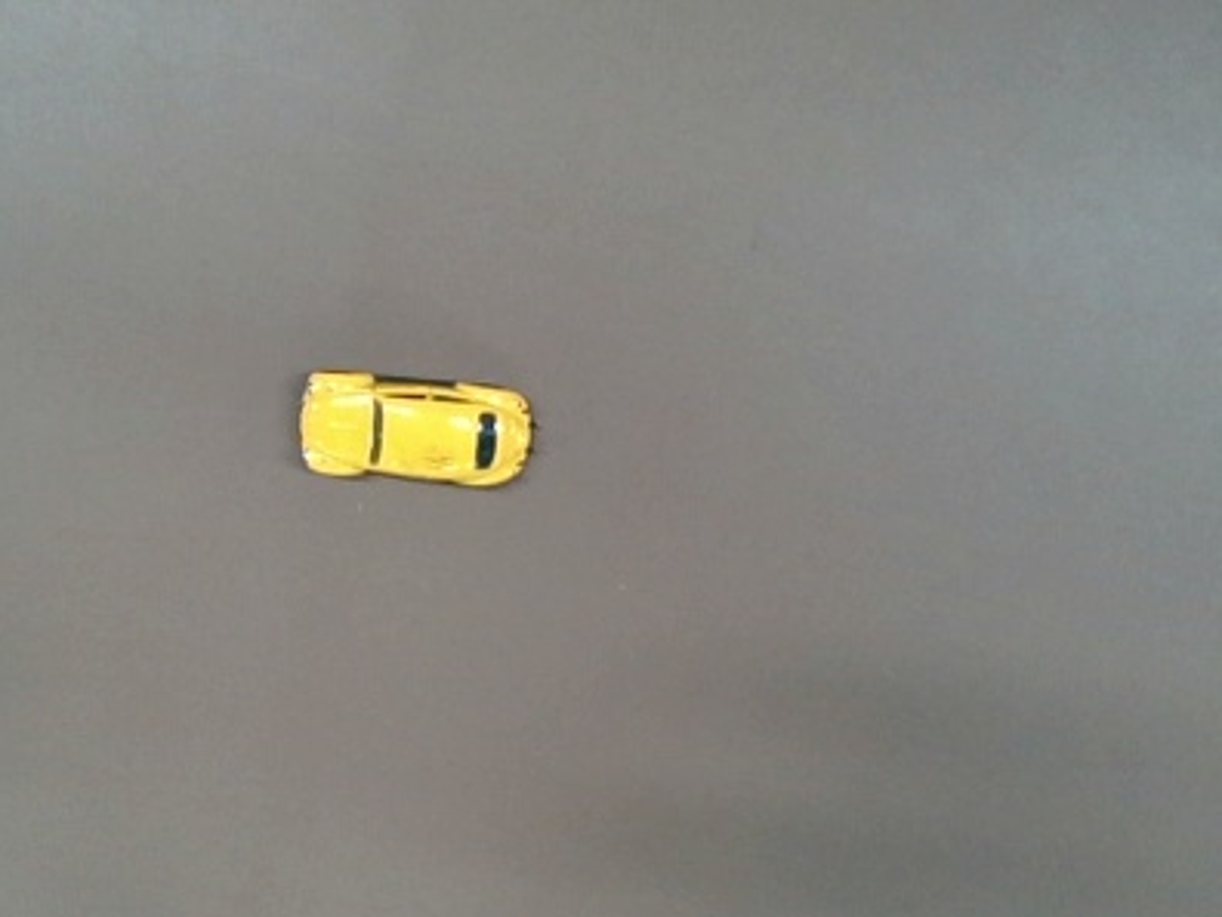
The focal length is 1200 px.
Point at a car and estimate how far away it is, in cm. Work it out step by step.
Position in the image: (365, 421)
Edges: (299, 420), (530, 438)
Apparent size = sqrt((530 - 299)^2 + (438 - 420)^2) = 232 px
Actual size: about 10.6 cm
Distance = focal length * actual size / apparent size = 1200 * 10.6 / 232 = 54.8 cm
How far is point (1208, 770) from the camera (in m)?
0.589
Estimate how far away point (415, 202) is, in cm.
54.7
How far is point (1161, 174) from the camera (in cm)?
52.8
